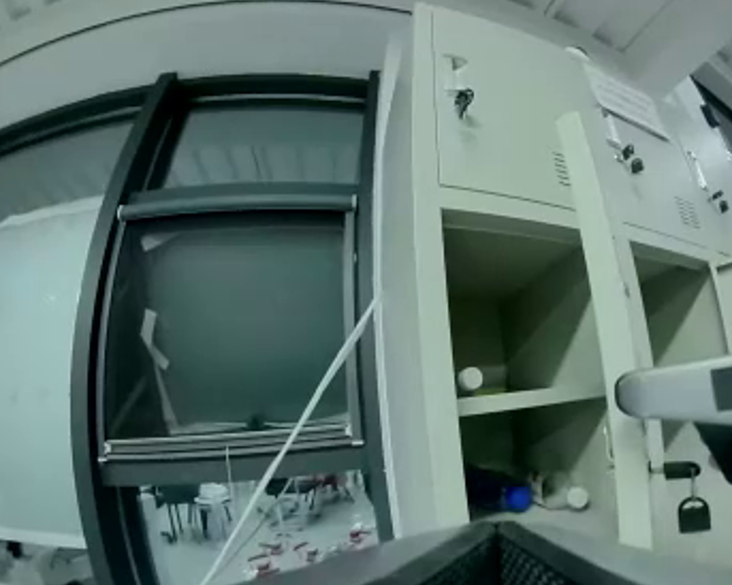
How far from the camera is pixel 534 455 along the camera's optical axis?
1.773ft

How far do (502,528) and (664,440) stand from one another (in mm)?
725

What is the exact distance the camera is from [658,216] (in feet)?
1.289

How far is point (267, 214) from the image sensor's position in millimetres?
1231

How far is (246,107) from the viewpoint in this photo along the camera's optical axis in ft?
4.894

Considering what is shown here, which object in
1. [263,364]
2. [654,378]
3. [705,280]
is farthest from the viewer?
[263,364]

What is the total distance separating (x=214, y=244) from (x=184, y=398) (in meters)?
0.532

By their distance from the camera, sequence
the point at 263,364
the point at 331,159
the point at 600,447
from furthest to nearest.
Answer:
the point at 331,159, the point at 263,364, the point at 600,447

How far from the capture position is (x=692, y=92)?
58.19 inches

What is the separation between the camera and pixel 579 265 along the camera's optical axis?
443 mm

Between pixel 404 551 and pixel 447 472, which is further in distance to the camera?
pixel 447 472

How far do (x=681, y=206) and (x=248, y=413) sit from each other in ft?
4.282

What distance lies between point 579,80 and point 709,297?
50.1 cm

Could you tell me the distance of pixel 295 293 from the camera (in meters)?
1.156

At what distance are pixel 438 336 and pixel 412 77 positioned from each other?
0.373m

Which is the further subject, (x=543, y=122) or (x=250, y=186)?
(x=250, y=186)

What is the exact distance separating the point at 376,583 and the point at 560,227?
426mm

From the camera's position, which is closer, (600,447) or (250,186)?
(600,447)

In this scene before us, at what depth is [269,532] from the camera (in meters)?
1.332

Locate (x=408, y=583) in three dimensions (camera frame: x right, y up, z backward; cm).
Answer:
(0.4, -6.5, -5.6)

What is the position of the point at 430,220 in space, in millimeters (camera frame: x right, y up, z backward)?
(65, 78, -347)

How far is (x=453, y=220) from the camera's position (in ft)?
1.224

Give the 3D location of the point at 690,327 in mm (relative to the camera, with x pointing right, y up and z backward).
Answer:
(626, -41, -421)
